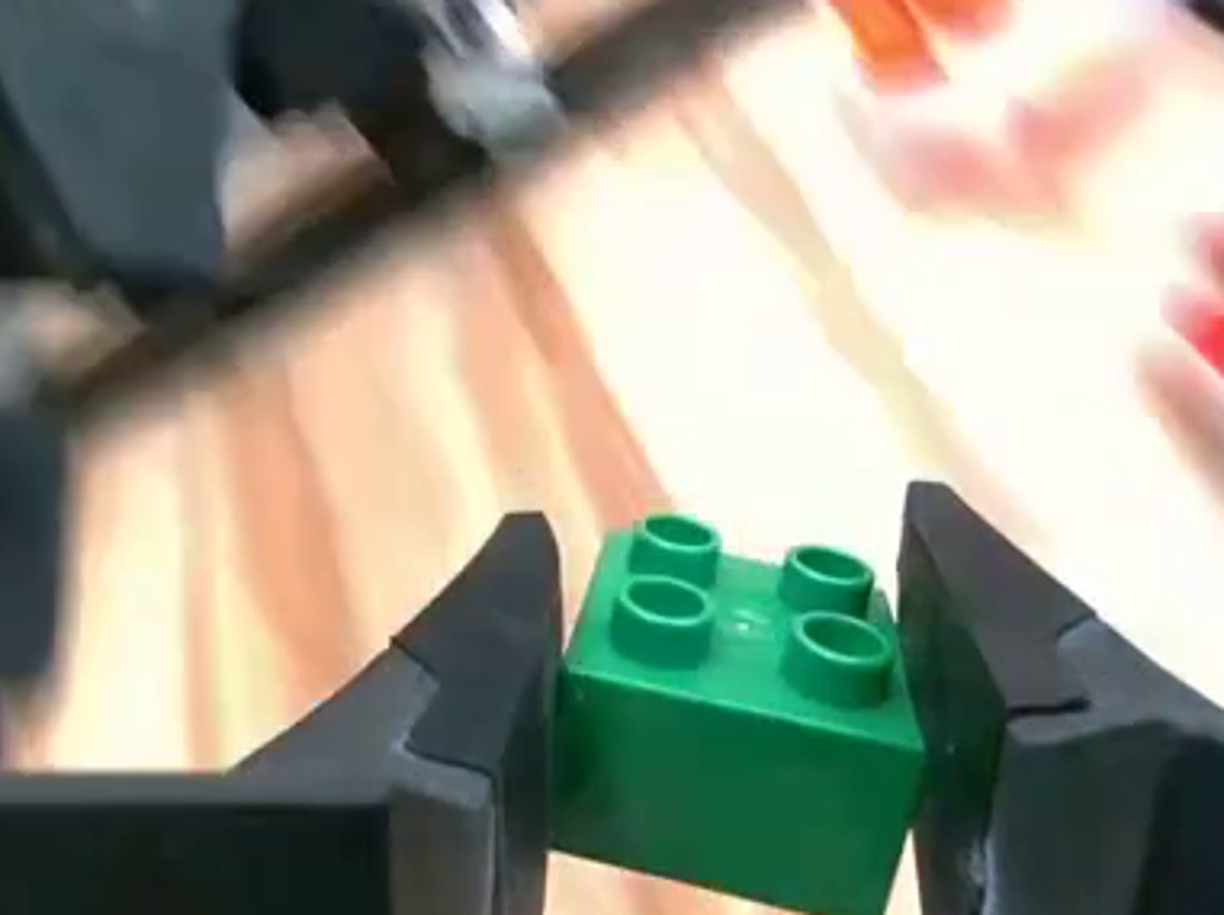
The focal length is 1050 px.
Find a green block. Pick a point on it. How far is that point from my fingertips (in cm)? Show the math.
Where the fingertips would meet: pixel (659, 565), depth ≈ 10.9 cm
Green block: pixel (740, 733), depth ≈ 7.9 cm
Forward = object depth - fingertip depth = 7.9 - 10.9 = -3.0 cm
Right of the fingertips ≈ 0.3 cm
Down from the fingertips ≈ 0.8 cm
Total distance = √(forward² + right² + down²) = √((-3.0)² + 0.3² + 0.8²) = 3.1 cm
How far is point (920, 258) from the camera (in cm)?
48.6
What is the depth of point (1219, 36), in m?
0.472
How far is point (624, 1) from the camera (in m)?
0.676
